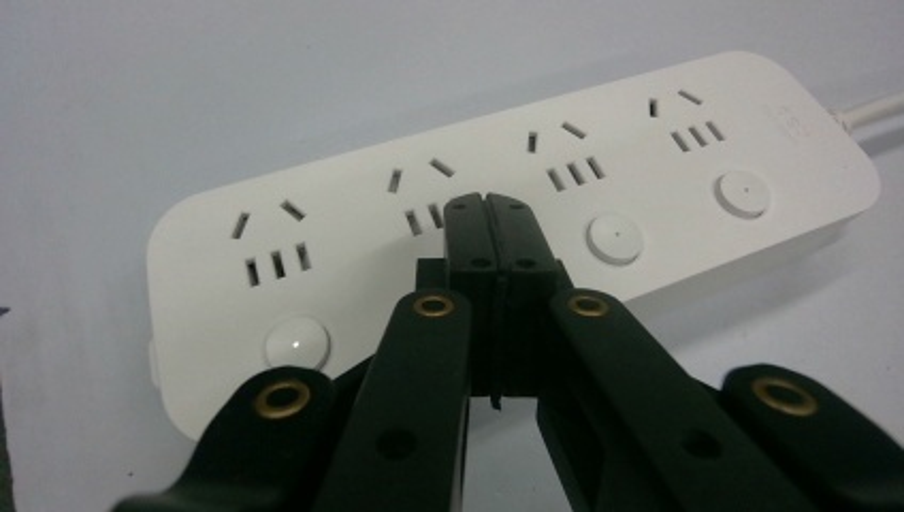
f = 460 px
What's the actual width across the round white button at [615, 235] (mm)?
Best guess: 15 mm.

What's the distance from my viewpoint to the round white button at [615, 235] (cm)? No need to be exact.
Depth: 12 cm.

